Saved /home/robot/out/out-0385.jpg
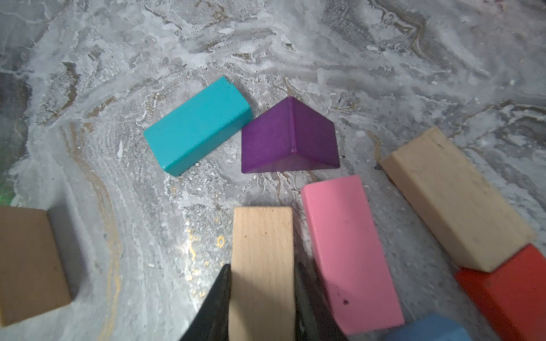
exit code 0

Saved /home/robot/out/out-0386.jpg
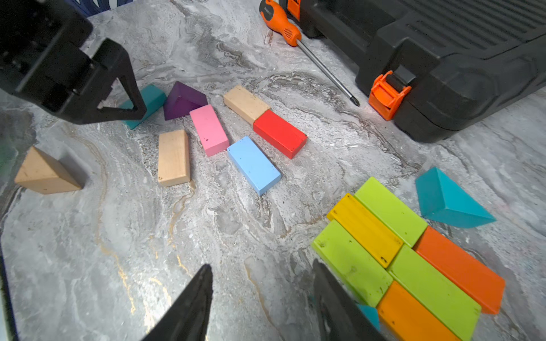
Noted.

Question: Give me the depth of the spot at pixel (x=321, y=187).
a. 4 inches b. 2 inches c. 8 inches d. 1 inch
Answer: c

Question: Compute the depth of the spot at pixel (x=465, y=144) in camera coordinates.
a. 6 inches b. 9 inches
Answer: b

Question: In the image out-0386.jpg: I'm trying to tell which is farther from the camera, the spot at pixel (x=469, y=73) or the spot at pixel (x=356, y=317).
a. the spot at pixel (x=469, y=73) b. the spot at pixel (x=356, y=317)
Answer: a

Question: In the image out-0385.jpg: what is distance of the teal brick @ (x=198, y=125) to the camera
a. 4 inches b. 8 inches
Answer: a

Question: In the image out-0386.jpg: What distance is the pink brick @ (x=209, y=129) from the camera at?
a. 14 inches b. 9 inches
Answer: b

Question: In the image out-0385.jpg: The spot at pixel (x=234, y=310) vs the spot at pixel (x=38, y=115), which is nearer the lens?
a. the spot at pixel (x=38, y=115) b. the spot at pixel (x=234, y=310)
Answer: b

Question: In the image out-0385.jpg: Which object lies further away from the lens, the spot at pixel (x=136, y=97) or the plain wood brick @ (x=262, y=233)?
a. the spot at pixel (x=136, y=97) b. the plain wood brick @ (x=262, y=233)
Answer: a

